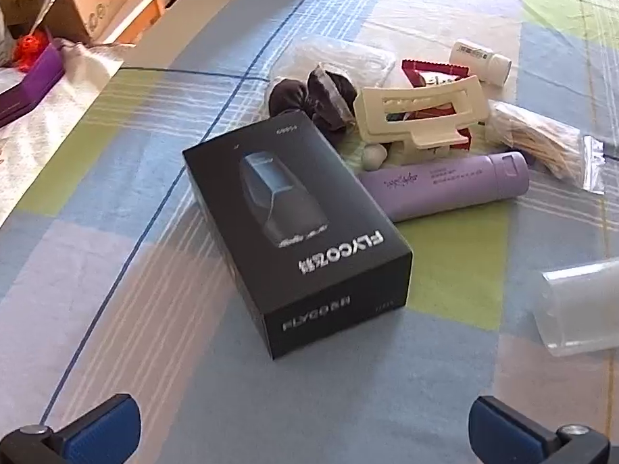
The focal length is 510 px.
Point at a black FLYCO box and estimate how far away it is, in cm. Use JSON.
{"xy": [316, 261], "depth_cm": 23.2}
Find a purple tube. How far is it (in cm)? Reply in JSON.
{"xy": [459, 182], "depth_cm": 28.6}
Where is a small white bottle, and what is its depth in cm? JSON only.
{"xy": [485, 63], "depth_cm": 34.8}
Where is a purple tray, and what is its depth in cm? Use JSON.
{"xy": [16, 102], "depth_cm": 80.5}
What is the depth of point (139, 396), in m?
0.245
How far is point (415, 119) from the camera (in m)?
0.300
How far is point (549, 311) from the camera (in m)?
0.247
